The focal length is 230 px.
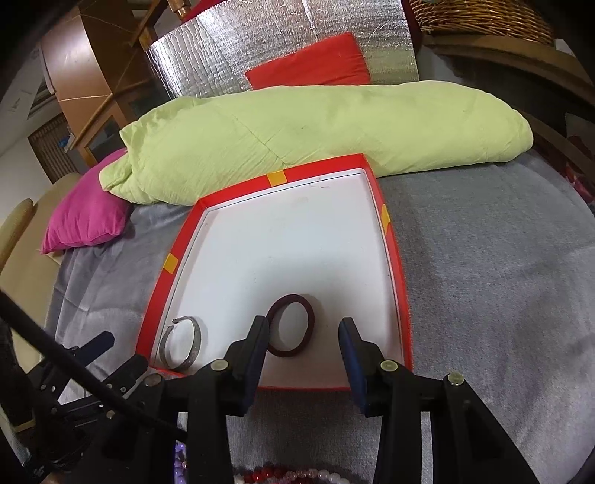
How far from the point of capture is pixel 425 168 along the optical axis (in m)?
0.261

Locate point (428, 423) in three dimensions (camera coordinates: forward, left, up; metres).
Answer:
(0.106, -0.085, -0.107)

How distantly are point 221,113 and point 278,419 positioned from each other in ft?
1.292

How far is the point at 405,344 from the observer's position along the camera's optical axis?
13.0 cm

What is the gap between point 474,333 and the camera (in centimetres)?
13.4

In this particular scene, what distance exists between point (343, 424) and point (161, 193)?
17.05 inches

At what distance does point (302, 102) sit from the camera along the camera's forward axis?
26.7 cm

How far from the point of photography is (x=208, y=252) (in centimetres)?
28.8

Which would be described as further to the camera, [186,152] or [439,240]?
[186,152]

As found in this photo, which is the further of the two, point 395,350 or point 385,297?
point 385,297

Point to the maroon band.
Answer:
(310,324)

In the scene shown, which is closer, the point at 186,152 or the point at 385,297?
the point at 385,297

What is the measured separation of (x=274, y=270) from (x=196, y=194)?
23.6 centimetres

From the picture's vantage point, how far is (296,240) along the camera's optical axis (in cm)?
24.3

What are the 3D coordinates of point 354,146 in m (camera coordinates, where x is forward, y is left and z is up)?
(0.266, -0.069, 0.151)

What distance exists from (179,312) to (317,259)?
17.3 cm

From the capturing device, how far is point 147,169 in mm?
322

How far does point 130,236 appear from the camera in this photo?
479mm

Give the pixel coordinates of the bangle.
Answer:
(196, 346)
